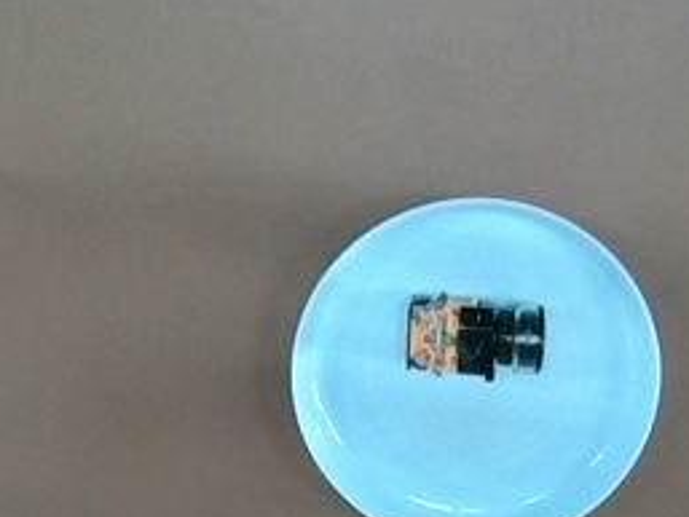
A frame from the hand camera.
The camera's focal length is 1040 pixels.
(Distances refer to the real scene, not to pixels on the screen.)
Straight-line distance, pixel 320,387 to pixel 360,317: 4.2 cm.
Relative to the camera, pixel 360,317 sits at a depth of 52.6 cm.
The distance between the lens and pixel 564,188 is 51.5 cm.
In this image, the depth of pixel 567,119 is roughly 50.8 cm.
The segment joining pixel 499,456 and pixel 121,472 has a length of 20.3 cm.
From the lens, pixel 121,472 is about 56.4 cm away.
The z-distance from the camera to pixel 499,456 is 53.6 cm.
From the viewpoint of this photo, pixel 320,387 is 53.3 cm away.
